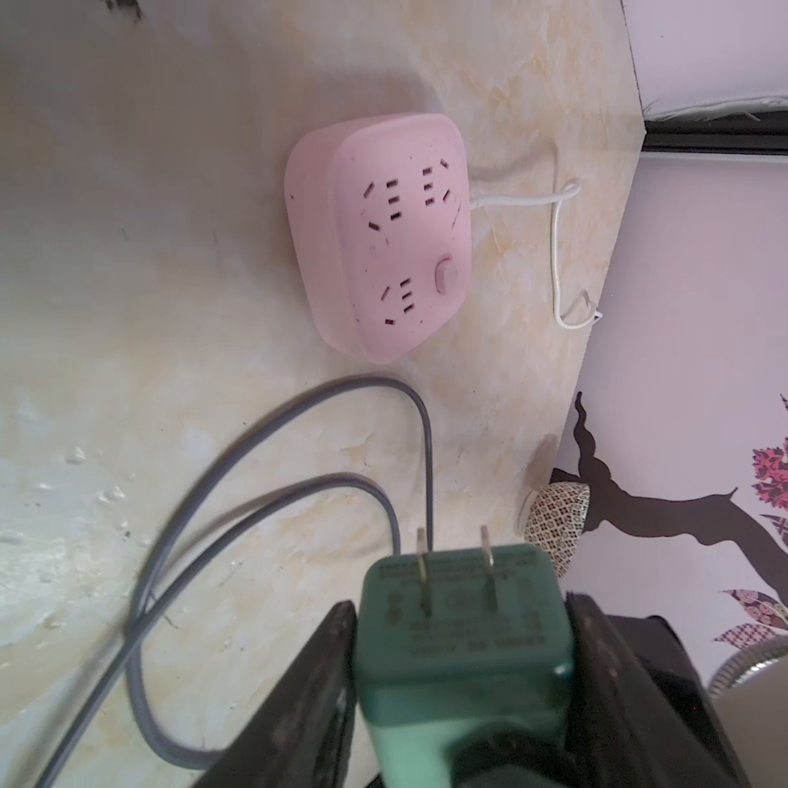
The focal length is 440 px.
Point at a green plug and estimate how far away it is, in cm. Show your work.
Position in the image: (465, 633)
Opposite edges: (354, 679), (572, 652)
Size in the image = √((572 − 354)² + (679 − 652)²) = 220 px
Physical size ≈ 3.8 cm
Distance = focal length × physical size ÷ size in the image = 440 × 3.8 ÷ 220 = 7.6 cm
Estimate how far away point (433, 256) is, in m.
0.223
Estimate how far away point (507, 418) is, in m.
0.436
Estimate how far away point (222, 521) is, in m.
0.192
